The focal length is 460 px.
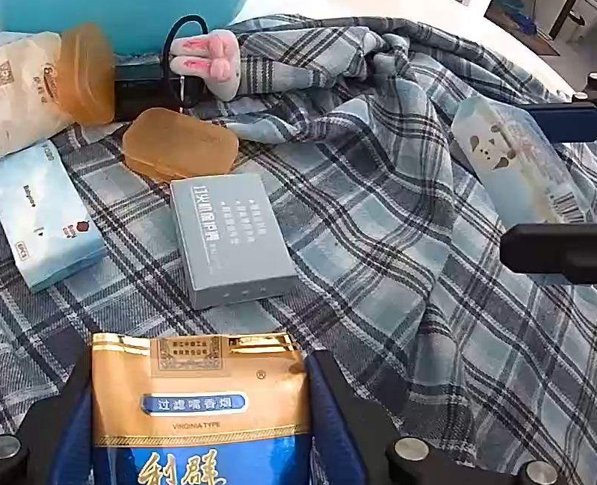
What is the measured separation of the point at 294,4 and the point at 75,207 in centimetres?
32.6

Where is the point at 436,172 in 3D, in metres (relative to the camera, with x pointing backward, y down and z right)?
(-0.267, -0.041, 0.084)

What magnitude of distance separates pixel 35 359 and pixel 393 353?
6.29 inches

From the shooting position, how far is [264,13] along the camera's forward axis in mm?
383

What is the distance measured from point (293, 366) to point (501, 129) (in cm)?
11.4

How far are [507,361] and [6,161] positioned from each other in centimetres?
28.7

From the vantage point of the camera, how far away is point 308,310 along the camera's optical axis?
0.716 feet

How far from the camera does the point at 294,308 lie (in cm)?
21.7

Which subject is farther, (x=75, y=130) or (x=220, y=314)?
(x=75, y=130)

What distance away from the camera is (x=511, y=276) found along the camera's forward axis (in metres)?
0.27

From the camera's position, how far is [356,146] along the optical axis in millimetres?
286

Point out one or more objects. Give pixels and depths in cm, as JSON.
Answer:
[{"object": "wrapped package", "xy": [5, 102], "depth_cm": 18.6}, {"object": "amber soap case", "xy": [182, 144], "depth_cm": 23.9}, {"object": "bunny toy", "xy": [208, 61], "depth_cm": 25.2}, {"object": "grey box", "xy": [231, 240], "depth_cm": 20.7}, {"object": "blue tissue pack", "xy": [44, 214], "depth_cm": 18.6}]

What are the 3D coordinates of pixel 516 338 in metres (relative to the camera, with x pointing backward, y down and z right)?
(-0.241, 0.054, 0.129)

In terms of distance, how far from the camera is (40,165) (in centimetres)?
20.1

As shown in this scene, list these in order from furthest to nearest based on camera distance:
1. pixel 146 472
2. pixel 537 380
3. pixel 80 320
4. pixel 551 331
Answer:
1. pixel 551 331
2. pixel 537 380
3. pixel 80 320
4. pixel 146 472

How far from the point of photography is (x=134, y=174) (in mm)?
239

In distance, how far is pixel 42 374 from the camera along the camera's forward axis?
0.544 ft

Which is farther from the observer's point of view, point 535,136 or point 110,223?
point 110,223
